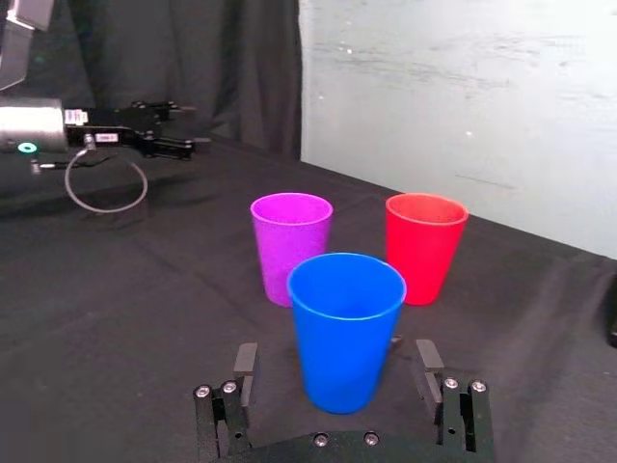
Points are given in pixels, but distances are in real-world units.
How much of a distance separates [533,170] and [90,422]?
29.59 inches

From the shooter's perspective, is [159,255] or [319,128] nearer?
[159,255]

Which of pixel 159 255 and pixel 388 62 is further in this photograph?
pixel 388 62

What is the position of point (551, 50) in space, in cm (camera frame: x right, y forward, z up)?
(39.5, 62.0, 30.8)

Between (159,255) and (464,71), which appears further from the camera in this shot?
(464,71)

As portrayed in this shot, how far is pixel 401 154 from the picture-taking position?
871 millimetres

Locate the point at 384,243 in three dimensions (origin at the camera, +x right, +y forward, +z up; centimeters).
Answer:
(8.0, 42.4, -0.7)

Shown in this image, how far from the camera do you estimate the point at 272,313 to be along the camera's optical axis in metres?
0.310

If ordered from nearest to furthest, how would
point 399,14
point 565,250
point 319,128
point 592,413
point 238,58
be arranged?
point 592,413
point 565,250
point 399,14
point 238,58
point 319,128

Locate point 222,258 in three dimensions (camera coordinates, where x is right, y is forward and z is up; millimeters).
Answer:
(-91, 383, -22)

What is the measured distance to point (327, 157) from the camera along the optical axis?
1027 mm

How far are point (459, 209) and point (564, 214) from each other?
0.498m

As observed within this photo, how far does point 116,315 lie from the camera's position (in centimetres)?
30.0

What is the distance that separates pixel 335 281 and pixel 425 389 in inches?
3.85

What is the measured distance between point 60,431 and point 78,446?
1.7 cm

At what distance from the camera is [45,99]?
39.4 centimetres

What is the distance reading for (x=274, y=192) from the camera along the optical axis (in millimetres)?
554

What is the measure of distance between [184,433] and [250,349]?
0.284 ft

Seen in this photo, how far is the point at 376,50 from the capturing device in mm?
832

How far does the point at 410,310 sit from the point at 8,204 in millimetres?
517

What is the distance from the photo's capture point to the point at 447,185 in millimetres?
817

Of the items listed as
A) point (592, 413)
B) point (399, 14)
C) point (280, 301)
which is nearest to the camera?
point (592, 413)

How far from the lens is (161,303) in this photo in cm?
31.7
